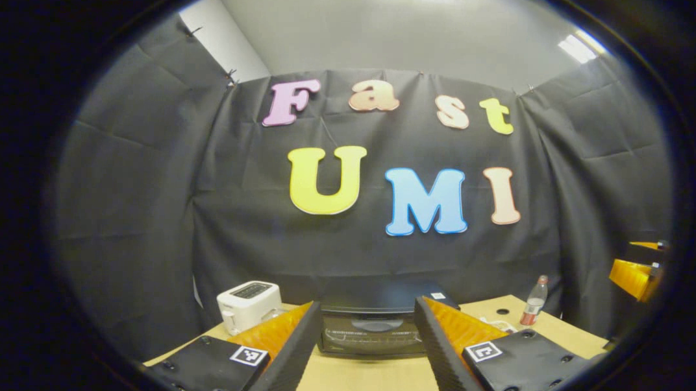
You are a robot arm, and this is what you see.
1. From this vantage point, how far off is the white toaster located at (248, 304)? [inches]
About 17.7 inches from the camera.
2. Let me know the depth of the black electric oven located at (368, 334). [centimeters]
That's 38.7 centimeters.
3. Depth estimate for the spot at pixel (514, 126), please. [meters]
That's 0.908 meters.
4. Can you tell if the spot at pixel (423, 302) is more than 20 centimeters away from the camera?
Nope.
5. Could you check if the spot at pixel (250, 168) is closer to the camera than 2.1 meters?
Yep.
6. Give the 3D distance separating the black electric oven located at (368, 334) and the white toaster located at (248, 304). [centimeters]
Close to 33.2 centimeters.
